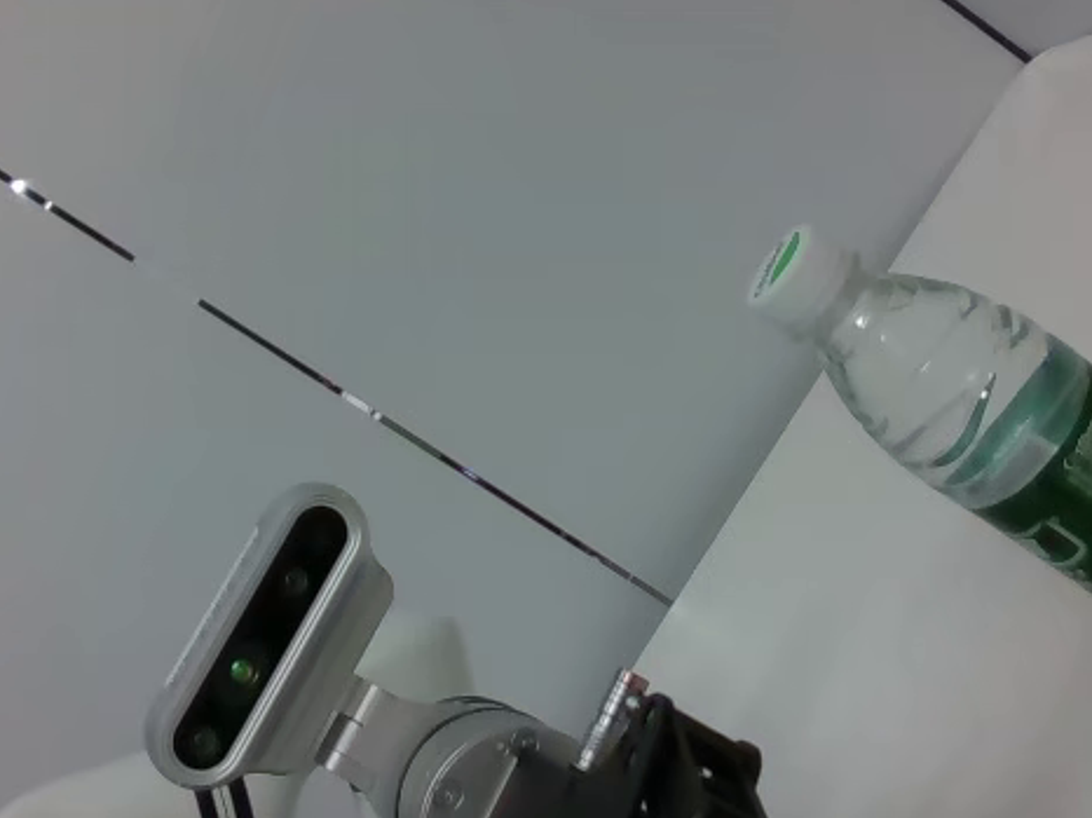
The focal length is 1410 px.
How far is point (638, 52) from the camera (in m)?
0.855
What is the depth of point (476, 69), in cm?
84.6
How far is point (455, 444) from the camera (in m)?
0.872
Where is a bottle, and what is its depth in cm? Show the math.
Position in the image: (954, 380)
Edges: (953, 497), (1057, 341)
Apparent span = sqrt((1057 - 953)**2 + (497 - 341)**2) = 187 px
Physical span ~ 5.7 cm
Depth = focal length * physical span / apparent span = 1410 * 5.7 / 187 = 43.0 cm
